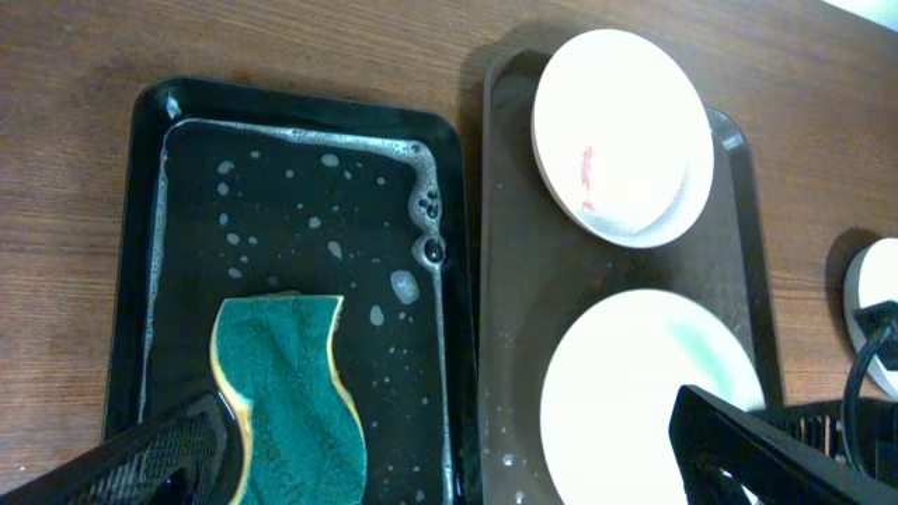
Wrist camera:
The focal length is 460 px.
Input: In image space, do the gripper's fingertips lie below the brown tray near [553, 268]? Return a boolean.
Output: True
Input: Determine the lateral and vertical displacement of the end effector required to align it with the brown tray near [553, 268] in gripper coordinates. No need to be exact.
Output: Right by 8 centimetres / down by 10 centimetres
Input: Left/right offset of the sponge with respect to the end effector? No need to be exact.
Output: Left by 9 centimetres
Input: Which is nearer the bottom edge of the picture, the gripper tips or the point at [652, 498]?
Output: The point at [652, 498]
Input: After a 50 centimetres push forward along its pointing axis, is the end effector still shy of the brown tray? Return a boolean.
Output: False
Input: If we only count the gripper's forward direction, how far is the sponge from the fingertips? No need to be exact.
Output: Roughly 12 centimetres
